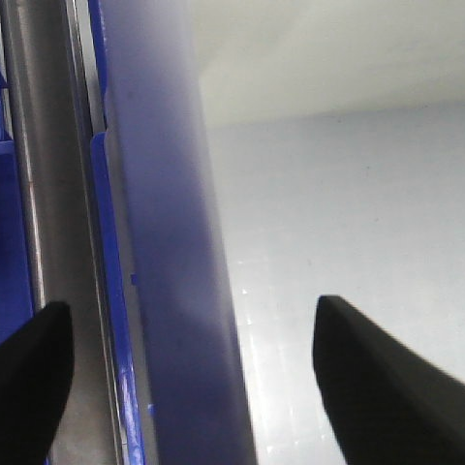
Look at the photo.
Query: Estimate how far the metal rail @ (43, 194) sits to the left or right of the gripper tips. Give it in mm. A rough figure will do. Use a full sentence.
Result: Taken left-right from the claw, the metal rail @ (43, 194) is located 84mm to the left.
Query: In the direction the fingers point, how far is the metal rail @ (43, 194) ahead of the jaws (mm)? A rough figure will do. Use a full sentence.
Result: Ignoring sideways offset, the metal rail @ (43, 194) is ahead of the fingertips along the gripper's pointing direction by 156mm.
